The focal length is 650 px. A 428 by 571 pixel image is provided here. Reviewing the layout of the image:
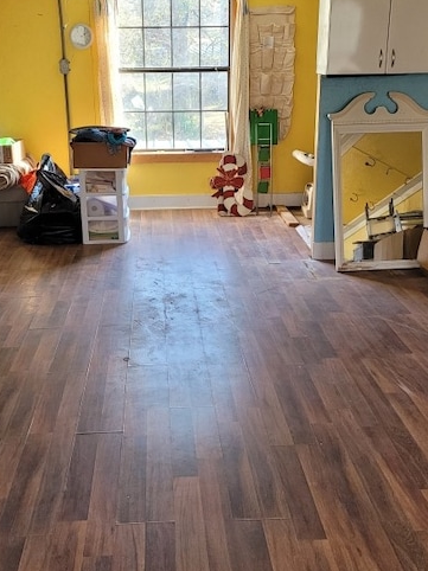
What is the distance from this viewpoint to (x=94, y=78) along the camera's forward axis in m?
6.46

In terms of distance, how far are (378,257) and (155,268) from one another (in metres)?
1.75

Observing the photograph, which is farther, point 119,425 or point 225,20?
point 225,20

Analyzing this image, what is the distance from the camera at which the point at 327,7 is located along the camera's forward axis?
4.70 m

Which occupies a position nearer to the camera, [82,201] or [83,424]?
[83,424]

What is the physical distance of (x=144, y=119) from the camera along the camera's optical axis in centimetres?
672

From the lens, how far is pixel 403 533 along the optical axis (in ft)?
7.37

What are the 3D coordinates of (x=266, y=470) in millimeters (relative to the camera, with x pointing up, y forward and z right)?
(-742, 2590, 207)

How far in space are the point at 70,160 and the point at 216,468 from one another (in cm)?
482

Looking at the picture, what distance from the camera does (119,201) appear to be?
572 cm

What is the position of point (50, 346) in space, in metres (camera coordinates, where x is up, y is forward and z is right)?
(-0.35, 3.71, -0.94)

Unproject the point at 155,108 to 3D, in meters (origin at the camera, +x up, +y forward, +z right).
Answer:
(1.83, 6.69, -0.60)

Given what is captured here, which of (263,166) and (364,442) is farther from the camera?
(263,166)

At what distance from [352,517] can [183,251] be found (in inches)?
137

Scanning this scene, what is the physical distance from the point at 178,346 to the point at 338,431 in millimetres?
1173

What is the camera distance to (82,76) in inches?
254

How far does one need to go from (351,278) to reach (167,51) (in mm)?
3192

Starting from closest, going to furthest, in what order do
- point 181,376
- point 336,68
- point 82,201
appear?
point 181,376
point 336,68
point 82,201

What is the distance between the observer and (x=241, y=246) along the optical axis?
568 centimetres

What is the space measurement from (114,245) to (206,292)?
1465mm

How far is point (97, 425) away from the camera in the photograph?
290 cm

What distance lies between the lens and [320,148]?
511cm

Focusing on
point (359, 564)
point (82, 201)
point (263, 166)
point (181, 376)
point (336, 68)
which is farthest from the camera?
point (263, 166)
